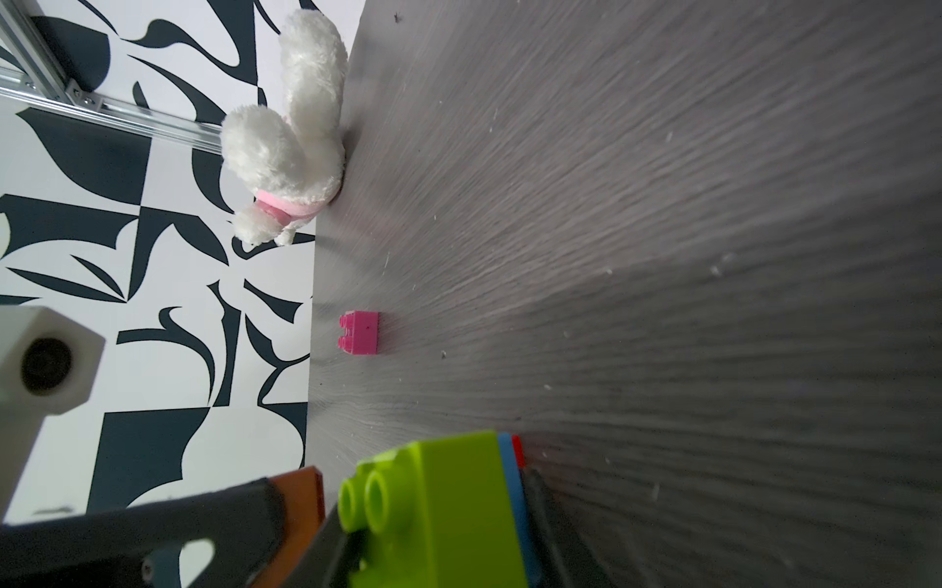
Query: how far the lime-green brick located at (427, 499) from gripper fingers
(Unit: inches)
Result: It measures 1.4 inches.
